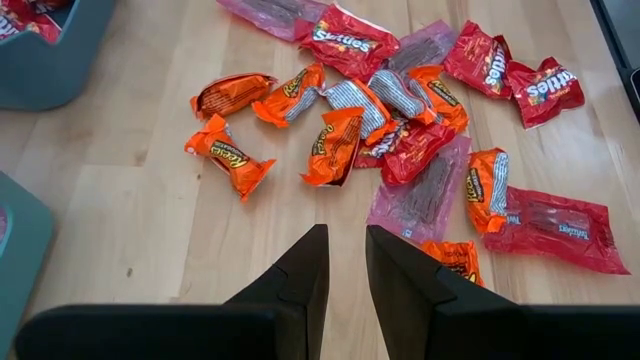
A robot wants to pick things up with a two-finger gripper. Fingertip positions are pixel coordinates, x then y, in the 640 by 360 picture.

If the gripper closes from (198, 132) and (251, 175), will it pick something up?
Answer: No

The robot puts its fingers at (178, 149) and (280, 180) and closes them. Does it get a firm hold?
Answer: Yes

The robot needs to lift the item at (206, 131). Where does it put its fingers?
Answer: [[210, 179], [252, 143]]

